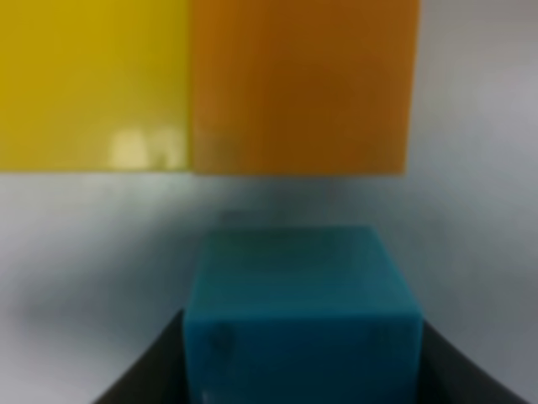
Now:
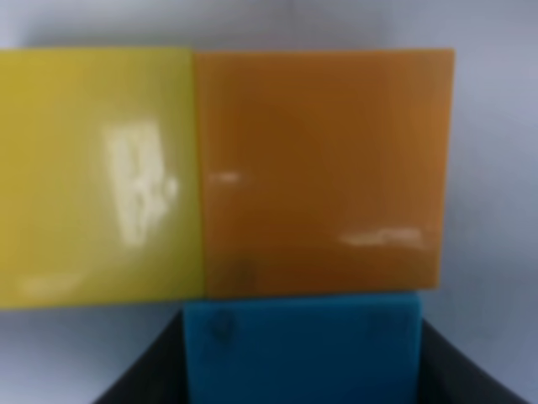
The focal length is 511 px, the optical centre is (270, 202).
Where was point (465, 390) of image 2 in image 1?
on the gripper
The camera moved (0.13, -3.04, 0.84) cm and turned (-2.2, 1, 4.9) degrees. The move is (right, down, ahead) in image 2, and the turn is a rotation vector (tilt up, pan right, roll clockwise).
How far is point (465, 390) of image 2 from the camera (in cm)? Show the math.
In image 1: it moves with the camera, so can't triangulate
Estimated depth ~ 10.5 cm
